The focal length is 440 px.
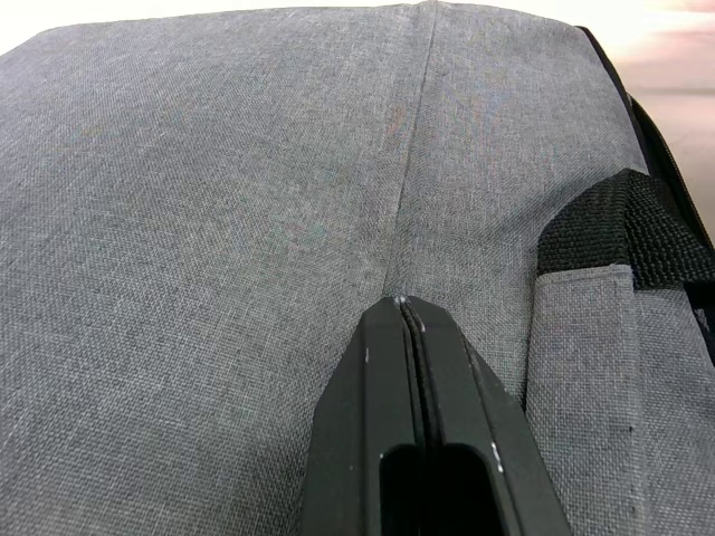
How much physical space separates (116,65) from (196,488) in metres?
0.17

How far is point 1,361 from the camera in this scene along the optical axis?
8.6cm

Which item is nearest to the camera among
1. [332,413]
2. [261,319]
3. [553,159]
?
[332,413]

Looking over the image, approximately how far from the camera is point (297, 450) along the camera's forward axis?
0.260 ft

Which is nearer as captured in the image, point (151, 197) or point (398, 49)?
point (151, 197)

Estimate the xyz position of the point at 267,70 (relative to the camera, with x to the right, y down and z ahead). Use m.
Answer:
(-0.032, -0.070, 0.157)

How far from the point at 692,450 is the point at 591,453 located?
0.02m

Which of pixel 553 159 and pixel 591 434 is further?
pixel 553 159

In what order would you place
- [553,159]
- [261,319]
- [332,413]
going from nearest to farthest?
1. [332,413]
2. [261,319]
3. [553,159]

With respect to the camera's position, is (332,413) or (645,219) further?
(645,219)

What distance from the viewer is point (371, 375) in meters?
0.07

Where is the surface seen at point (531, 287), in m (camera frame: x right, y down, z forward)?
(0.042, 0.005, 0.105)

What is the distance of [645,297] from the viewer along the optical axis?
97 millimetres

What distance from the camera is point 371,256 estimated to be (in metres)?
0.11

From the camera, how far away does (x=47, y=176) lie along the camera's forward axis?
0.402 feet

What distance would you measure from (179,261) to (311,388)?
43 mm

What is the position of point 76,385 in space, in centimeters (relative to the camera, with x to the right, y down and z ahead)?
(-5.4, 2.3, 8.4)

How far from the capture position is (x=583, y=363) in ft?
0.28

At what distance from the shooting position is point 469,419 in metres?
0.06

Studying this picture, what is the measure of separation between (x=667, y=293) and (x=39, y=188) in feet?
0.53

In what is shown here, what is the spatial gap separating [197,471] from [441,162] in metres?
0.10

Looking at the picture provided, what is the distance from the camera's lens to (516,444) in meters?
0.06

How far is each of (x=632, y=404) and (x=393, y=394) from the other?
0.05m
